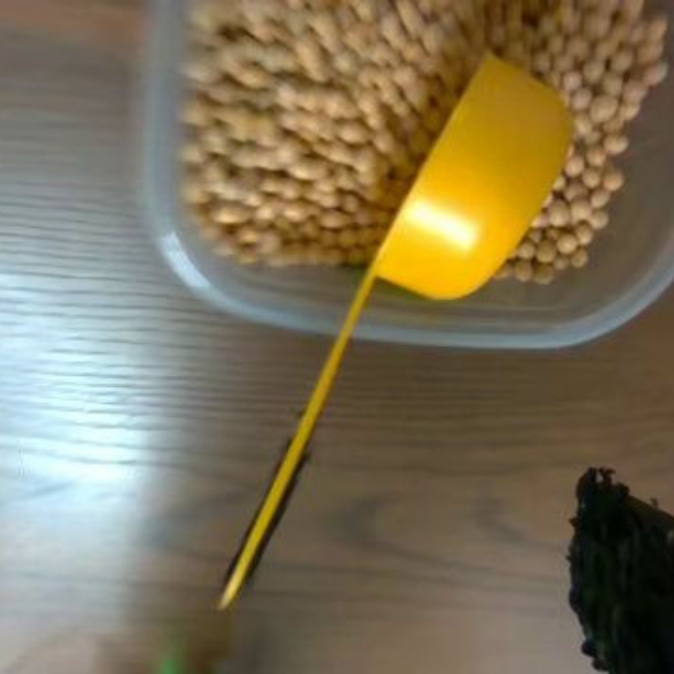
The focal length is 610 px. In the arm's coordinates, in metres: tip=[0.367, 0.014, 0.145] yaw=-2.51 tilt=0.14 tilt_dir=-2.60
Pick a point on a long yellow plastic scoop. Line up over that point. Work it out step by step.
Long yellow plastic scoop: at (495, 160)
Spot straight below the gripper: (197, 252)
Gap right in the image ≈ 0.065 m
Gap up in the image ≈ 0.049 m
Image right, in the arm's axes = (cos(yaw), sin(yaw)) = (cos(-2.51), sin(-2.51)) = (-0.807, -0.590)
Image up, in the arm's axes = (-sin(yaw), cos(yaw)) = (0.590, -0.807)
Move = gap right × image right + gap up × image up = 0.065 × (-0.807, -0.590) + 0.049 × (0.590, -0.807) = (-0.024, -0.078) m
Target = tip + move = (0.367, 0.014) + (-0.024, -0.078) = (0.343, -0.064) m
Length of the move = √((-0.024)² + (-0.078)²) = 0.082 m
Already lined up (within 0.02 m)? 0.082 ≥ 0.02, so no
